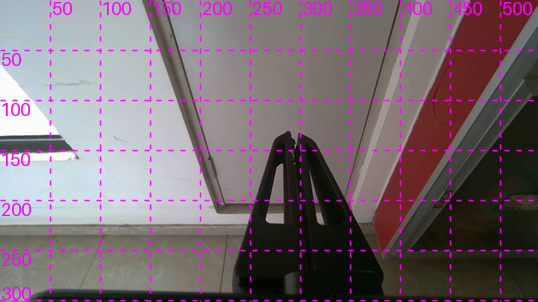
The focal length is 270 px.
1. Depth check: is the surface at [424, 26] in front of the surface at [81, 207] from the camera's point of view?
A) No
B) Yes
B
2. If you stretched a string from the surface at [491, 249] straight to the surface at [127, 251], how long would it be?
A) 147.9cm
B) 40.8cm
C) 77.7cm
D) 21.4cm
A
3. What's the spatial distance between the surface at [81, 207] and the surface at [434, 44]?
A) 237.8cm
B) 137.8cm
B
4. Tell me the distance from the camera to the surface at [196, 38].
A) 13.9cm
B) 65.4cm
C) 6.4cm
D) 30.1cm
B
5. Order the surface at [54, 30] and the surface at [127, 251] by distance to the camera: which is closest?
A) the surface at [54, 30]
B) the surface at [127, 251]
A
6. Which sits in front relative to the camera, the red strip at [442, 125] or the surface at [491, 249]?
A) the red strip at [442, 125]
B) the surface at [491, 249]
A
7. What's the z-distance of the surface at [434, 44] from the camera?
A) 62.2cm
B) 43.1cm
A
